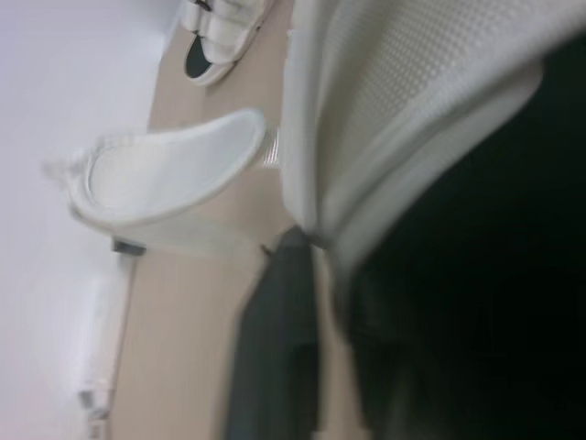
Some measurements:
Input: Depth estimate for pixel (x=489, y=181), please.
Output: ~82 millimetres
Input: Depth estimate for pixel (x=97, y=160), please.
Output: ~139 millimetres
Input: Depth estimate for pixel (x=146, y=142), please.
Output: ~153 millimetres
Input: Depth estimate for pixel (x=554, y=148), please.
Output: ~83 millimetres
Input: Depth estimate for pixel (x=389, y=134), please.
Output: ~72 millimetres
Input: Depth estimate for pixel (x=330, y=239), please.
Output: ~78 millimetres
